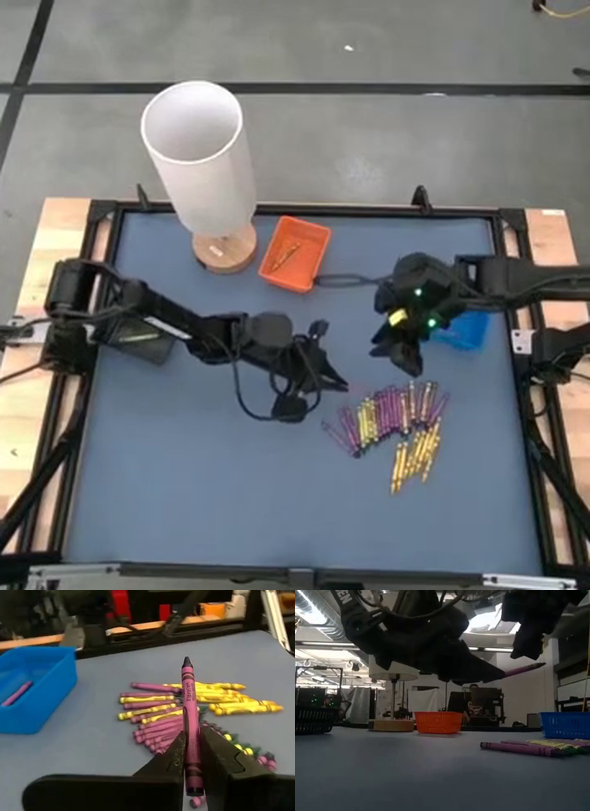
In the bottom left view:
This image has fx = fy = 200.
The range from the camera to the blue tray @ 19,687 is 0.35 m.
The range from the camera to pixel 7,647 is 0.50 m.
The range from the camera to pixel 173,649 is 0.42 m.
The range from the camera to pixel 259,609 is 0.43 m.
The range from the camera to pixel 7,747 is 0.25 m.
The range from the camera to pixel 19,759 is 0.24 m.
